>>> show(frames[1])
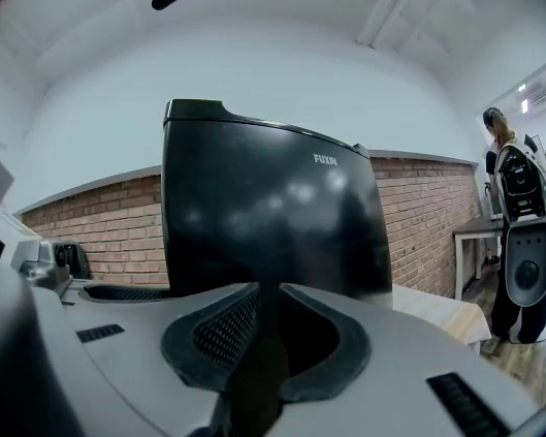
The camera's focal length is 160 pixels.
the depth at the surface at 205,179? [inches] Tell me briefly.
5.7 in.

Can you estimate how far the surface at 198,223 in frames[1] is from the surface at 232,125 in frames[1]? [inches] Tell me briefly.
About 4.7 in, straight-line.

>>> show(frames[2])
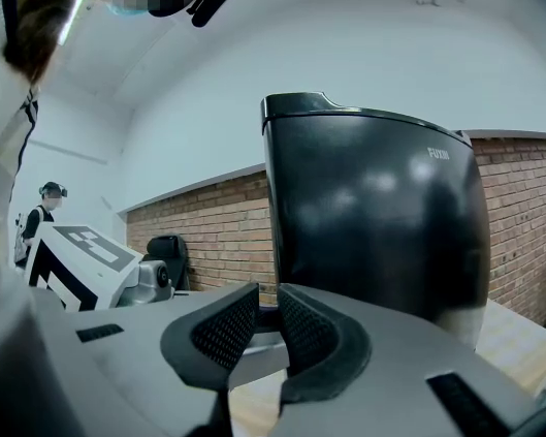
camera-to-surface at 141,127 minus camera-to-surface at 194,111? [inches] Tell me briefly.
Something like 17.1 in.

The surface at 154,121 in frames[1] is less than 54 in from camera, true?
Yes.

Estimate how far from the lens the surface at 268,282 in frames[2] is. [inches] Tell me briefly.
Looks like 33.0 in.

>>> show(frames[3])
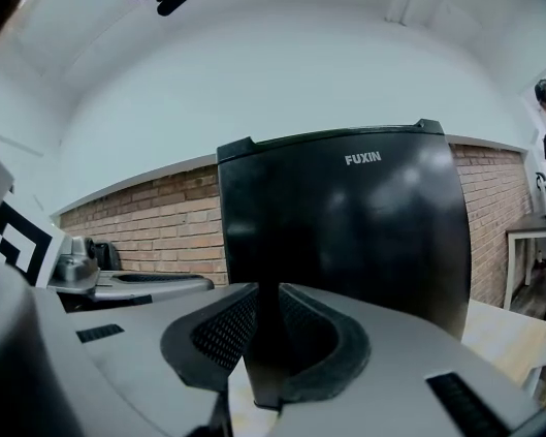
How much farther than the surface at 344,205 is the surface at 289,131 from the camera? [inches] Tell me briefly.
The surface at 289,131 sits 15.2 in further back.

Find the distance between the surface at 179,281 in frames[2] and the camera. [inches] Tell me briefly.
That's 35.7 in.

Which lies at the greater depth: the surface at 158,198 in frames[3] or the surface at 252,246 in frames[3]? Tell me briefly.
The surface at 158,198 in frames[3] is further away.

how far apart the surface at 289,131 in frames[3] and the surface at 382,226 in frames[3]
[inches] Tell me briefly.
Around 21.5 in, point to point.

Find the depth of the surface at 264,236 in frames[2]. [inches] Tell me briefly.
It's about 34.0 in away.

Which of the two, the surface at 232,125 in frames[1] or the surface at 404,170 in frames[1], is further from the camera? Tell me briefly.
I think the surface at 404,170 in frames[1].

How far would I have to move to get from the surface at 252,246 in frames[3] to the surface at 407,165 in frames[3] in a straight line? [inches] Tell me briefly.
Somewhere around 9.9 in.

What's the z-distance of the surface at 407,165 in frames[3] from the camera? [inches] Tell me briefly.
Approximately 7.1 in.

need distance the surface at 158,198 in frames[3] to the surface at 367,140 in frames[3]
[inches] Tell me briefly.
Close to 37.8 in.

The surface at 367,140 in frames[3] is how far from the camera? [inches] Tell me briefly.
Close to 7.5 in.

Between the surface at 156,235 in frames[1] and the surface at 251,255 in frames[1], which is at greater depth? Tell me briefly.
I'd go with the surface at 156,235 in frames[1].

